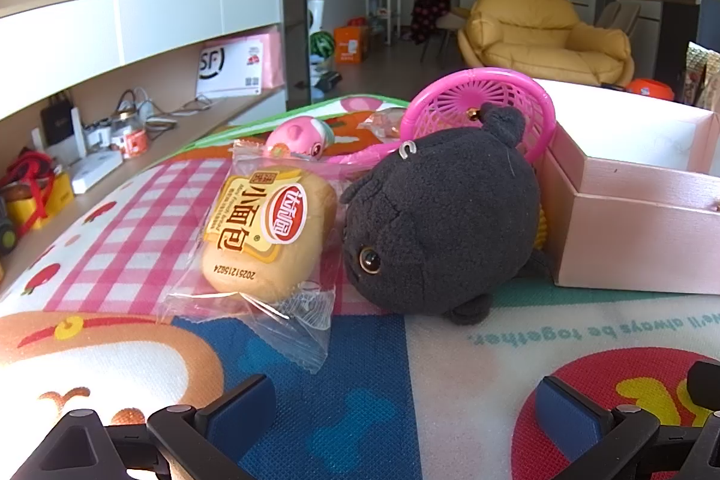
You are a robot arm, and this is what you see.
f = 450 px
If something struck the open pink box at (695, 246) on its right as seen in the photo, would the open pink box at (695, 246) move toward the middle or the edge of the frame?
The middle.

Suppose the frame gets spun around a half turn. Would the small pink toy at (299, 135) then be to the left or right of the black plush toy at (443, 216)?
Right.

